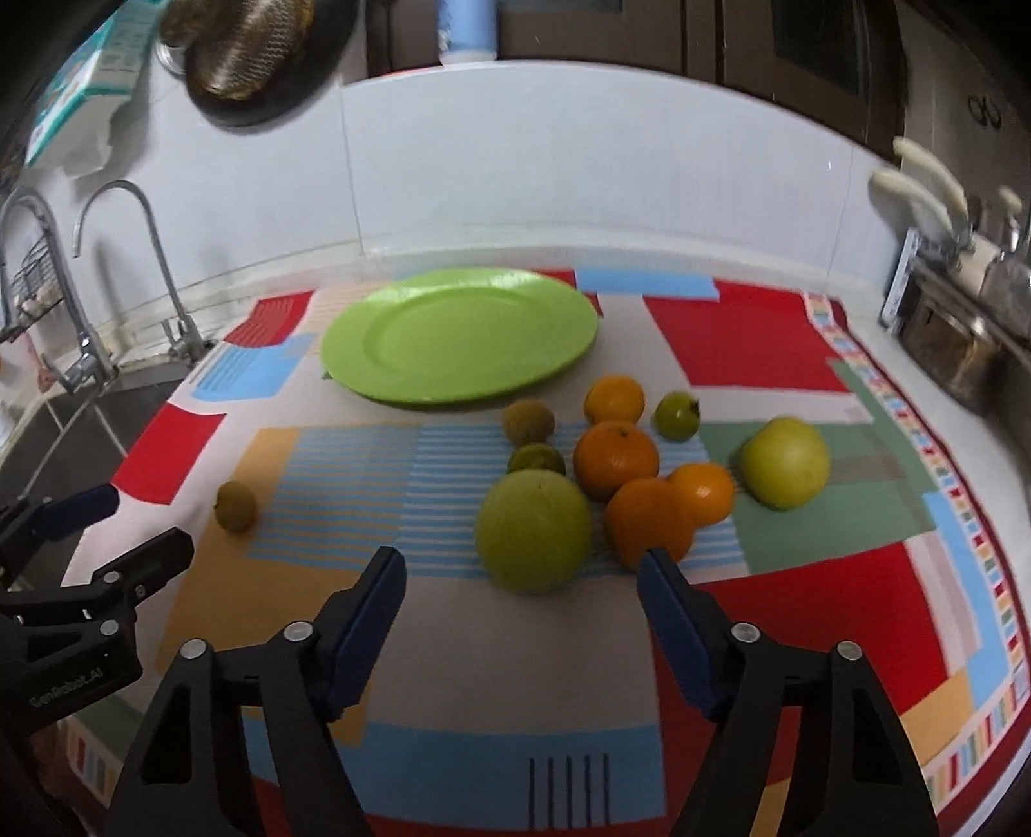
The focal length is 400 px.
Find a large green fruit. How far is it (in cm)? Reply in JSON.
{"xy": [535, 518], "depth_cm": 13.9}
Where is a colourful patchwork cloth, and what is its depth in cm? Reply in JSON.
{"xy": [502, 713], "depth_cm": 12.2}
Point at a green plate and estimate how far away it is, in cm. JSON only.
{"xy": [470, 332], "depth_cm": 31.0}
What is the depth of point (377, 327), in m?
0.314
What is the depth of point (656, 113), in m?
0.275
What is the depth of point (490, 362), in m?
0.277
